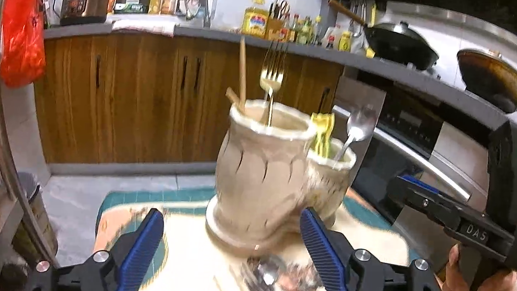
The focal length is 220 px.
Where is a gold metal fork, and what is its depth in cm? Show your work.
Location: (269, 74)
Endpoints: (259, 79), (281, 85)
Apparent span = √((281 − 259)² + (85 − 79)²) = 23 px
Physical span ≈ 2.5 cm
Depth = focal length × physical span / apparent span = 220 × 2.5 / 23 = 23.9 cm
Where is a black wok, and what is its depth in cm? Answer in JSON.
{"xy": [395, 42], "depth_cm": 56.3}
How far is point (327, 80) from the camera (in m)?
0.691
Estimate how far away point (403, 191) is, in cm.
13.4
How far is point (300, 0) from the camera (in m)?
1.157
